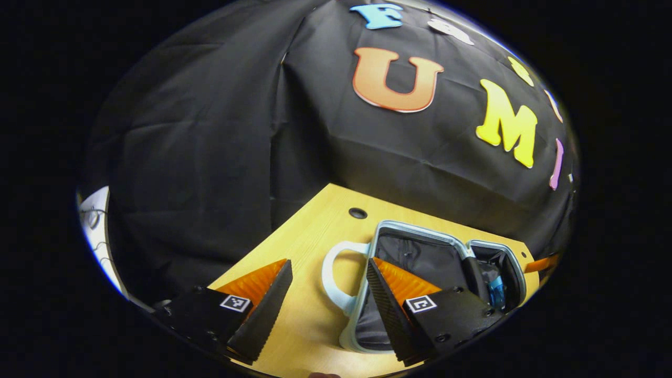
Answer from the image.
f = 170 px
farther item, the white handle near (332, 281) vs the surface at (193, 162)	the surface at (193, 162)
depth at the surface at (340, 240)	30.3 centimetres
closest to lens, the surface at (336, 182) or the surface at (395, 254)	the surface at (395, 254)
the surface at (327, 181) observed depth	57.7 centimetres
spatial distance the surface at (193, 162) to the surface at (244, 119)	23.2 centimetres
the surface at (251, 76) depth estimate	37.3 centimetres
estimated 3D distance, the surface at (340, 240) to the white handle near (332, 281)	14.5 centimetres
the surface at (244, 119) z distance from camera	42.3 centimetres
